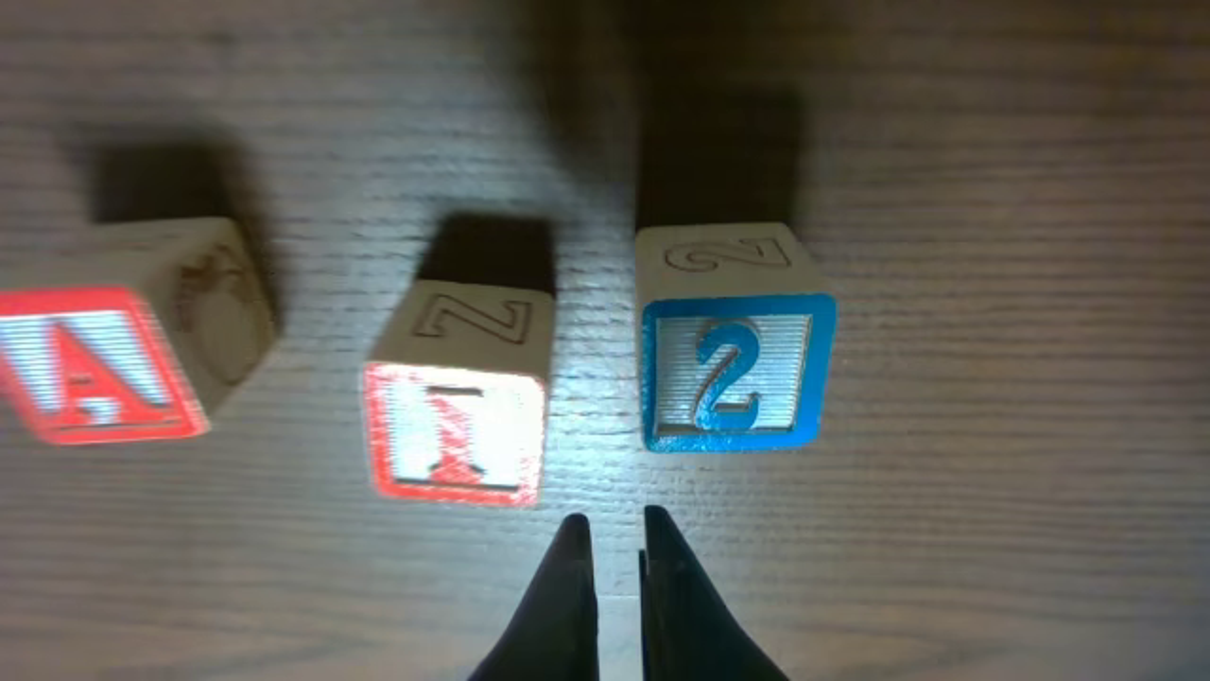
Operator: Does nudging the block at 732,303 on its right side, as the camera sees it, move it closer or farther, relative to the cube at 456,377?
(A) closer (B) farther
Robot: A
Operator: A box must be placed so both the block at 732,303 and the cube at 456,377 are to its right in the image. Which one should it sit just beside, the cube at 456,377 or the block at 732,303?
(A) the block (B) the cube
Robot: B
